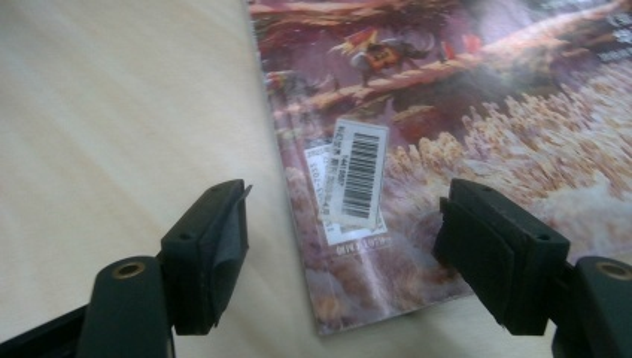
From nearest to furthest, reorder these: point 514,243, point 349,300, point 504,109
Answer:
point 514,243, point 349,300, point 504,109

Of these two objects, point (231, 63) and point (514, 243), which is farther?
point (231, 63)

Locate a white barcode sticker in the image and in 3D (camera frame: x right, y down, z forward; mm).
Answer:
(361, 175), at (18, -1, 128)

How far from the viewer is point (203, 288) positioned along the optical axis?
0.067 meters

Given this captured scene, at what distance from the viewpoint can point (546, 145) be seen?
0.133m

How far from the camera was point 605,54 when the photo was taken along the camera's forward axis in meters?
0.150

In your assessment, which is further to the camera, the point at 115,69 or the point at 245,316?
the point at 115,69

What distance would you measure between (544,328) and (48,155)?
185 mm

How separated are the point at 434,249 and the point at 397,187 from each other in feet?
0.098

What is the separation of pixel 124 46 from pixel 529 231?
0.615 ft

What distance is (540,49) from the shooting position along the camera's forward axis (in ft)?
0.497

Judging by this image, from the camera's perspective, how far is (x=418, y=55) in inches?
5.93

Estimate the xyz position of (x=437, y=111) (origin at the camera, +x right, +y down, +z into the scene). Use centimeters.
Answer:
(5.3, -2.9, 14.0)

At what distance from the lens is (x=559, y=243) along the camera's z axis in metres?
0.064

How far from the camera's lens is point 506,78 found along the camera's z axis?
14.6cm

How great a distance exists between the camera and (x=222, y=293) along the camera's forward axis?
75 millimetres

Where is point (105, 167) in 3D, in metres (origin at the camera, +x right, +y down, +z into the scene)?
(-0.090, -0.005, 0.138)

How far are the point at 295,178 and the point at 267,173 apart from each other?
0.014 m
